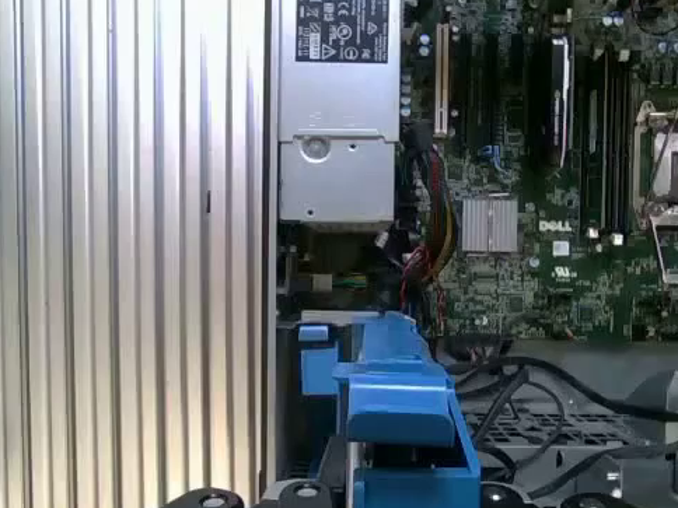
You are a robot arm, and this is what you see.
camera depth of the spot at (x=202, y=226): 477 millimetres.
the spot at (x=300, y=281) ↔ the spot at (x=597, y=185) distance: 255 millimetres.
the spot at (x=98, y=170) observed depth: 476 millimetres.
the spot at (x=219, y=393) depth (from camera): 472 millimetres.
distance from camera to the spot at (x=594, y=66): 440 millimetres.
farther from lens, the spot at (x=597, y=185) or the spot at (x=300, y=281): The spot at (x=597, y=185).
distance camera to the spot at (x=151, y=69): 479 millimetres.
